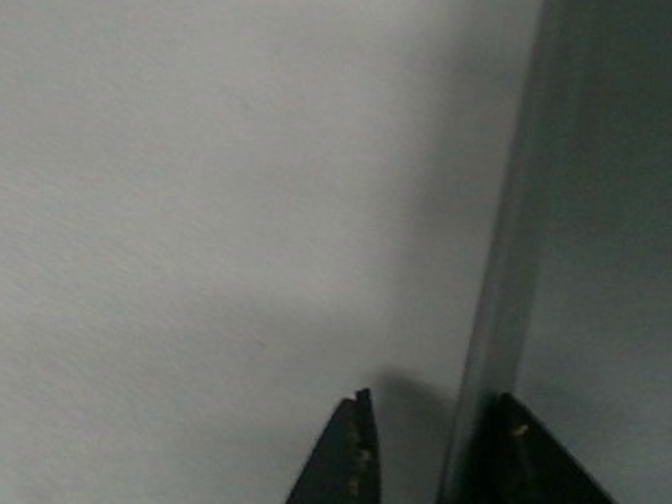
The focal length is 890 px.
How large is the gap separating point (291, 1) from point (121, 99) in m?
0.024

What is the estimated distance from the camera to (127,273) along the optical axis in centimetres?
10.6

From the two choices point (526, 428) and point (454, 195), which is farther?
point (454, 195)

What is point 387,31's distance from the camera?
0.109m

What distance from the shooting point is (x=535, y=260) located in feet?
0.346

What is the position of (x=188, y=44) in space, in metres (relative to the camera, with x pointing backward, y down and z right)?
(-0.107, -0.025, -0.018)

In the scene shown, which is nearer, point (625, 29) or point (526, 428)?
point (526, 428)

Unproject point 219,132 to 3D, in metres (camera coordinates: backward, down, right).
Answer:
(-0.107, -0.014, -0.014)

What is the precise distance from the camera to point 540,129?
10.7 centimetres

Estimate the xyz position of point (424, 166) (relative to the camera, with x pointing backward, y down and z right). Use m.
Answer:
(-0.107, -0.010, 0.011)

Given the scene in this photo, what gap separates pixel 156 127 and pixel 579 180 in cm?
5.1

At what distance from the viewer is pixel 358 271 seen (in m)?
0.107

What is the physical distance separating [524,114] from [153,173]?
1.79 inches

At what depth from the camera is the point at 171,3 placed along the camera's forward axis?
10.7 centimetres

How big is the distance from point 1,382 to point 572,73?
78mm

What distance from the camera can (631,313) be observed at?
0.104 metres

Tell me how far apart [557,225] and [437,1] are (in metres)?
0.031

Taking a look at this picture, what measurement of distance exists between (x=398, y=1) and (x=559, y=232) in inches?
1.36

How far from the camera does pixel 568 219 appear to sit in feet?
0.344

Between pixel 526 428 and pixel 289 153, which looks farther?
pixel 289 153

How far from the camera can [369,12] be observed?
0.109 metres
